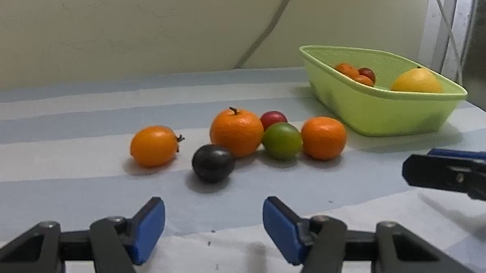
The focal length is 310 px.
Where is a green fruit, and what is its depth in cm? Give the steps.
Pixel: (283, 142)
Endpoints: (262, 141), (302, 141)
Apparent size = 302 - 262 = 40 px
Real size ≈ 3.2 cm
Depth = focal length × real size / apparent size = 310 × 3.2 / 40 = 24.8 cm
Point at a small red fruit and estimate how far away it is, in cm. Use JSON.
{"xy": [276, 116], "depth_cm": 26.6}
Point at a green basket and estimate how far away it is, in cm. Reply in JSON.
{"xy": [377, 110], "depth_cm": 25.7}
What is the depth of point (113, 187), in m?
0.207
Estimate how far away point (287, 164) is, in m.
0.240
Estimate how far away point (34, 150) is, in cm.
24.2
